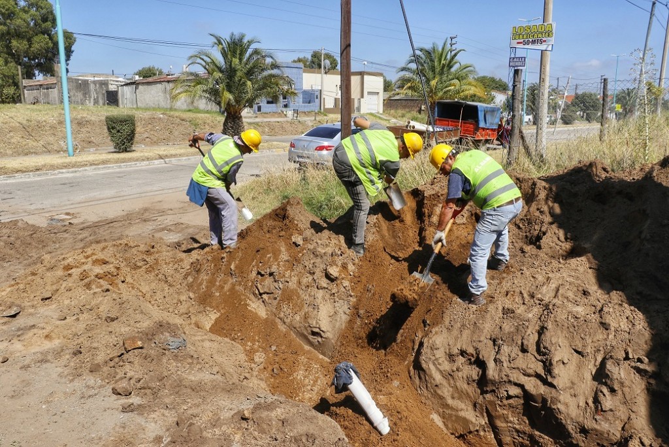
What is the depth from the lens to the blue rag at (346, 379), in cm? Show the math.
Opposite edges: (334, 392), (357, 369)
True span parallel to the image plane ≈ 24.9 cm
Span in the image = √((357 - 334)² + (392 - 369)²) = 33 px
Focal length ≈ 520 px
Depth = focal length × true span / span in the image = 520 × 24.9 / 33 = 392.4 cm
